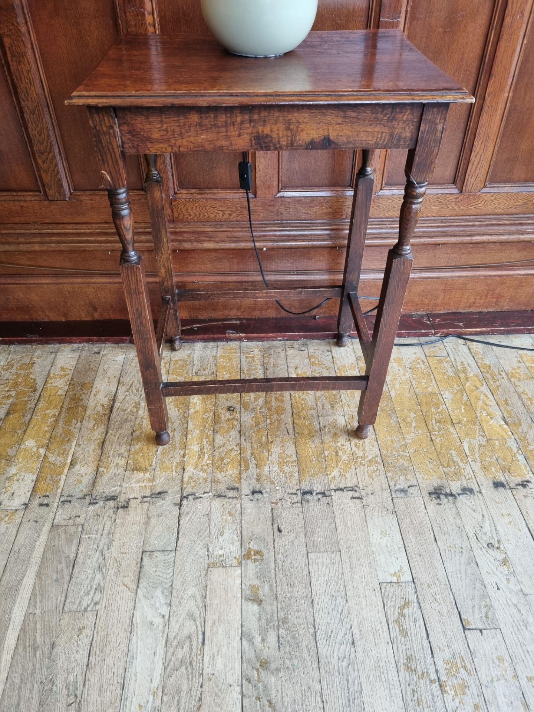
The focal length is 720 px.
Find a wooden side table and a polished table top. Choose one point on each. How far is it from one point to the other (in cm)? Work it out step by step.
Wooden side table: pixel (266, 118), depth ~ 116.3 cm
Polished table top: pixel (266, 75), depth ~ 120.2 cm
Difference in the image plane ~ 8.4 cm
Depth difference = 120.2 - 116.3 = 3.9 cm
Total distance = sqrt(difference in the image plane**2 + depth difference**2) = sqrt(8.4**2 + 3.9**2) = 9.3 cm
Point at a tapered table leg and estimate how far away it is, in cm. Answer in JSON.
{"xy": [132, 266], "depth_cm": 130.2}
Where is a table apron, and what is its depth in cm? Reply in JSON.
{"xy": [267, 127], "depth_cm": 117.3}
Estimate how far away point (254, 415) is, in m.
1.64
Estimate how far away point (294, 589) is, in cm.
130.8
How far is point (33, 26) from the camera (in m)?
1.50
